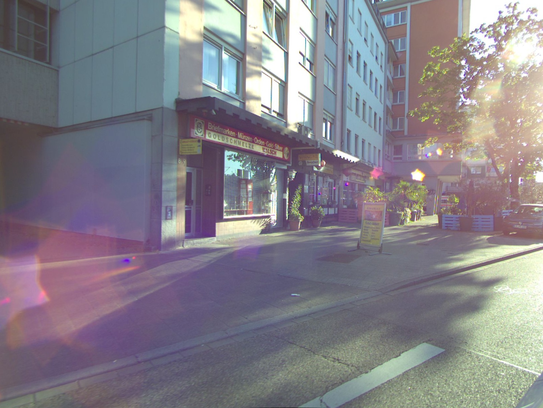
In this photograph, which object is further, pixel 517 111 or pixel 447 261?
pixel 517 111

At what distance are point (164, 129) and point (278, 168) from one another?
6.32 m

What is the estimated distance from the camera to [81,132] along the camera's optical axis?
35.0 ft

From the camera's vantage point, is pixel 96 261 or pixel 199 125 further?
pixel 199 125

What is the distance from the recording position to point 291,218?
48.5 feet

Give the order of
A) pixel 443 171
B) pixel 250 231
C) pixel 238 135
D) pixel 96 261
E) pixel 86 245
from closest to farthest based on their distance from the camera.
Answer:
pixel 96 261 → pixel 86 245 → pixel 238 135 → pixel 250 231 → pixel 443 171

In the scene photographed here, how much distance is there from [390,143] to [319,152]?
22.5 m

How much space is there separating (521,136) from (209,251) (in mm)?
21951

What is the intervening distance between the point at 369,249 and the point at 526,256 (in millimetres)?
4304

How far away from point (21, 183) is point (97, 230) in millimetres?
5345

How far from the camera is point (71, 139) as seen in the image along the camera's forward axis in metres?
11.0

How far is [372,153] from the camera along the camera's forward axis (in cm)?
2839

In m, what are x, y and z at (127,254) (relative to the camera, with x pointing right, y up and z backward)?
(-3.39, -1.13, -8.13)

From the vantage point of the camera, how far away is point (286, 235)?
12634 mm

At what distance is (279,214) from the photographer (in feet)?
47.8

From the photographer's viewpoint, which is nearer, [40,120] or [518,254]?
[518,254]

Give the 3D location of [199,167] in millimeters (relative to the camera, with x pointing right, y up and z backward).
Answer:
(-2319, 1139, -10921)

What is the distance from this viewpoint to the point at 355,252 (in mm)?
9154

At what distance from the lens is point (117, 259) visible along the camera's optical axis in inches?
299

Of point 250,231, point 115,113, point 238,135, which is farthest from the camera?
point 250,231

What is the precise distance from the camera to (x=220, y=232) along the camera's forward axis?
1093 centimetres

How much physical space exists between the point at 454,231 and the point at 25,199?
18.0 metres

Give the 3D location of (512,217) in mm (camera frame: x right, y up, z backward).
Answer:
(11085, -615, -15010)
